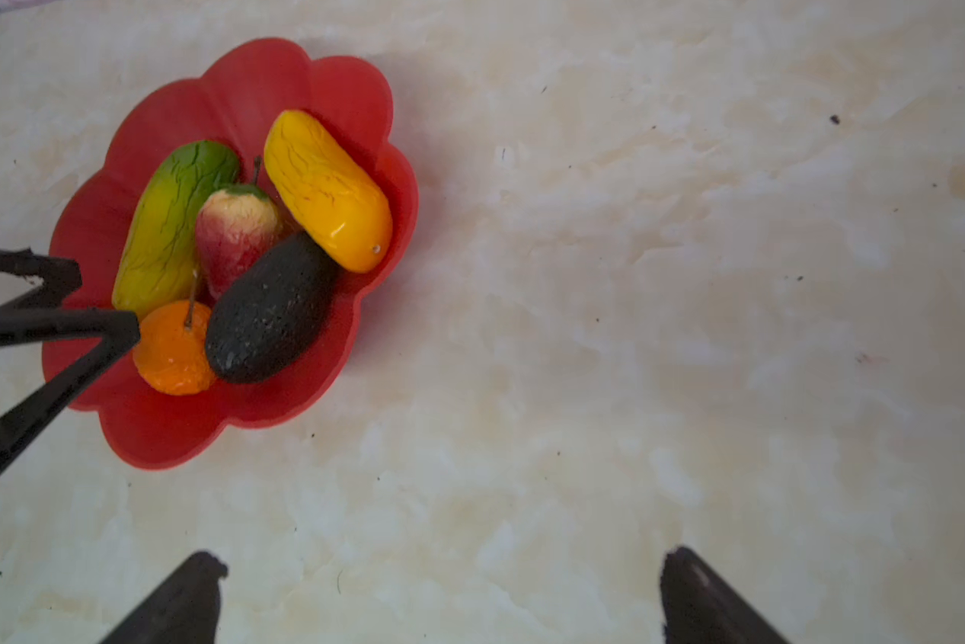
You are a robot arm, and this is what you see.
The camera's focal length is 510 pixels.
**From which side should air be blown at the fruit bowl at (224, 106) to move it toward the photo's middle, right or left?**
left

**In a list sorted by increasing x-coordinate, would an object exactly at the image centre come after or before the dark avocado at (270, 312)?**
after

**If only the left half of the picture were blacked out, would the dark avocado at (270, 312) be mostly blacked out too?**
yes

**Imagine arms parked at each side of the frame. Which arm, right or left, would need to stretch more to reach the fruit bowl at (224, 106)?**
right

